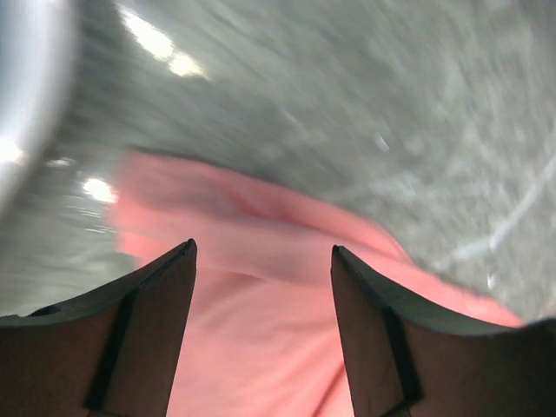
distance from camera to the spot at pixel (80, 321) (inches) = 2.6
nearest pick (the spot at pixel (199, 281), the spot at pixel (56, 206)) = spot at pixel (56, 206)
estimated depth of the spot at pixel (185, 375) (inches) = 9.8
